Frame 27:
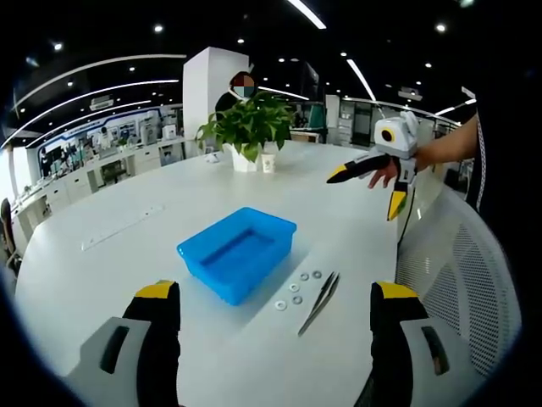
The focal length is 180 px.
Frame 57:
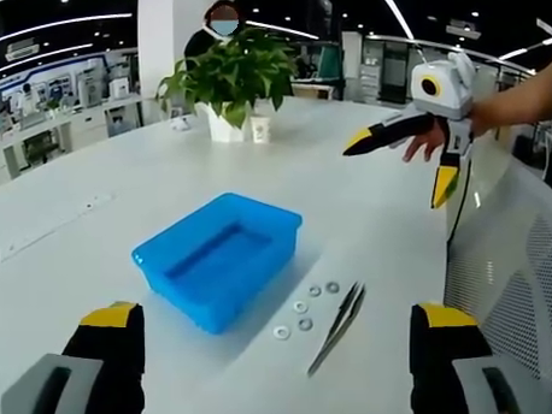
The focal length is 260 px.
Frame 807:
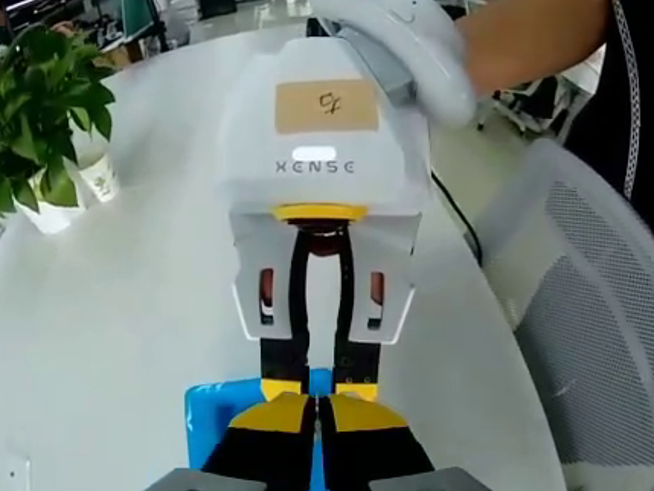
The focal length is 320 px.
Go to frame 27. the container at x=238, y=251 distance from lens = 12.2 inches
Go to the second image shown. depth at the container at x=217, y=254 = 12.4 inches
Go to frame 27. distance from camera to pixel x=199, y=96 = 117.7 inches
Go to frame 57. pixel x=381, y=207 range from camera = 16.4 inches
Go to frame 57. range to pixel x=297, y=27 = 157.9 inches
